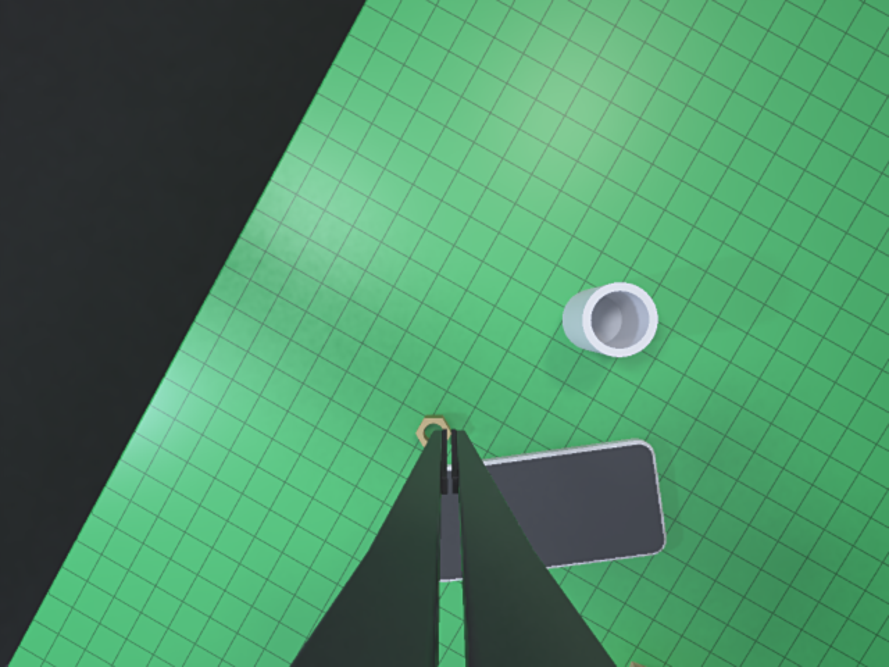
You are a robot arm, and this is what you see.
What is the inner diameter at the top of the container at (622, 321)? 3.1 centimetres.
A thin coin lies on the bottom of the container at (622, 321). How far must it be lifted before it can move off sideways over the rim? 4.3 centimetres.
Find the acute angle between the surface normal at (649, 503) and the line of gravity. 0 degrees.
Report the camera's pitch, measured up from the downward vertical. 2 degrees.
